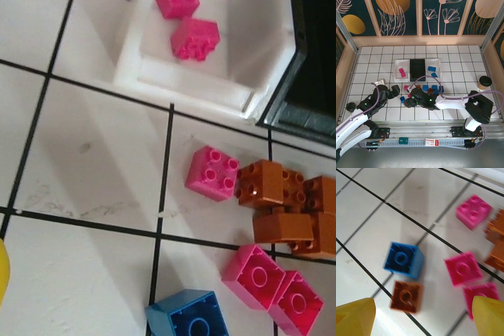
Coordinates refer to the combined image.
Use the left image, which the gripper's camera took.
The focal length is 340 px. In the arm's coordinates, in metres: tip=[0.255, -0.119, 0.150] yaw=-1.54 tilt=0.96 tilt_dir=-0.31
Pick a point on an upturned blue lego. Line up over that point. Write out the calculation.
Upturned blue lego: pixel (189, 319)
Where the gripper would land: (75, 271)
Offset right in the picture ~ 0.057 m
Offset up in the picture ~ -0.026 m
Picture right, in the arm's axes = (cos(yaw), sin(yaw)) = (cos(-1.54), sin(-1.54)) = (0.031, -1.000)
Picture up, in the arm's axes = (-sin(yaw), cos(yaw)) = (1.000, 0.031)
Move = offset right * picture right + offset up * picture up = 0.057 * (0.031, -1.000) + (-0.026) * (1.000, 0.031) = (-0.024, -0.058) m
Goal = tip + move = (0.255, -0.119) + (-0.024, -0.058) = (0.231, -0.177) m
Length of the move = sqrt((-0.024)**2 + (-0.058)**2) = 0.063 m
Lined up before moving (within 0.02 m)? 0.063 >= 0.02, so no
